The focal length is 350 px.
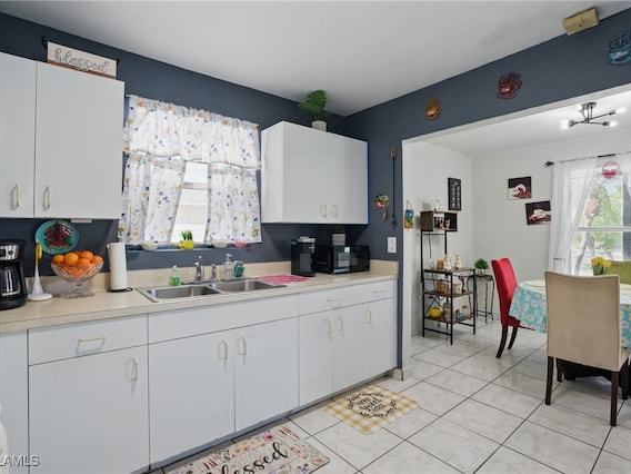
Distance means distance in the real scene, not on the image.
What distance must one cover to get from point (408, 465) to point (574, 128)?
4.10 meters

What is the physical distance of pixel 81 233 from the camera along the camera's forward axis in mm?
2169

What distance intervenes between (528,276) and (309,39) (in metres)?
4.50

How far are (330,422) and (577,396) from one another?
200 centimetres

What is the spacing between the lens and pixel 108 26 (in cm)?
204

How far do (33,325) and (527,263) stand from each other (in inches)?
214

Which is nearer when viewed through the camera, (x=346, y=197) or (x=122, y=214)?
(x=122, y=214)

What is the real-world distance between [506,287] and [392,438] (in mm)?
2189

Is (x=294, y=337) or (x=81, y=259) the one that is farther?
(x=294, y=337)

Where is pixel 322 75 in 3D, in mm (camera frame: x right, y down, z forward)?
(55, -1228, 2644)

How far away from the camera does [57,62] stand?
191 cm

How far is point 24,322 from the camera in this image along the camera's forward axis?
1.48 meters

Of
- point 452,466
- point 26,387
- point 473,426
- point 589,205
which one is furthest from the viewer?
point 589,205

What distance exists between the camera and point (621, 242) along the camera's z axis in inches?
166

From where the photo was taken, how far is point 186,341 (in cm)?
190

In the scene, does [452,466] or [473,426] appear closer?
[452,466]

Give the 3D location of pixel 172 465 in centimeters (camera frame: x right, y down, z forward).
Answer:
(-79, 126, 193)

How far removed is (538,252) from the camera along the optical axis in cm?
481

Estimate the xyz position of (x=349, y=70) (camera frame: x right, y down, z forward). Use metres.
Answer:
(0.25, -1.23, 2.58)

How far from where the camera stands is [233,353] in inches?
81.9

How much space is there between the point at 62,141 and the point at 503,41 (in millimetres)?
2663

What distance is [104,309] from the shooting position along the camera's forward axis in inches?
65.4

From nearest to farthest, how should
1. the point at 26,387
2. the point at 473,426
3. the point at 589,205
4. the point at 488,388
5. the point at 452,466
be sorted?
the point at 26,387 → the point at 452,466 → the point at 473,426 → the point at 488,388 → the point at 589,205
